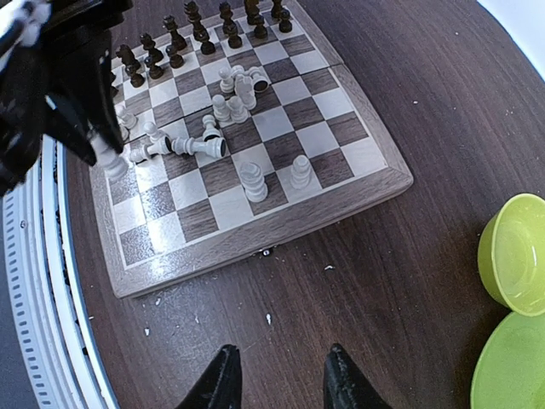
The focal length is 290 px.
Could you estimate how far the spot at x=112, y=20 is from the camera? [centimeters] Just the number. -> 12.3
How much distance separates the camera from the spot at x=434, y=296? [centimeters] Just the number. -> 23.3
Looking at this photo, what's the depth of the spot at x=368, y=122? [centimeters] Just the number. -> 25.4
